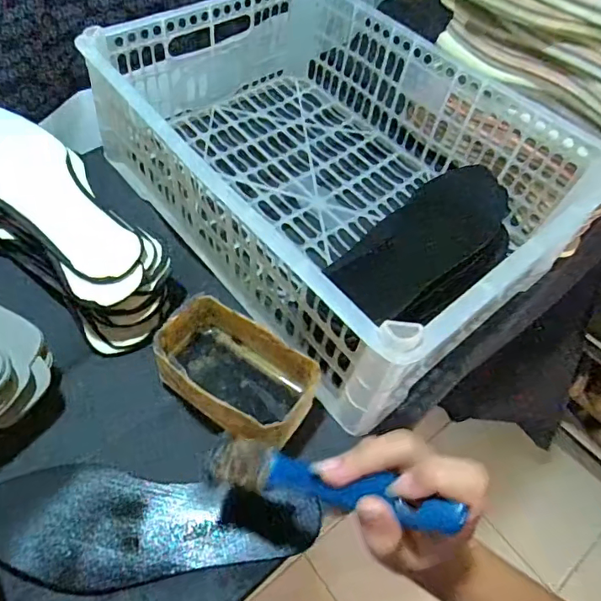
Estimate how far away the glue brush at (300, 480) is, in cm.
26.8
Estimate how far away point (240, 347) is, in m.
0.38
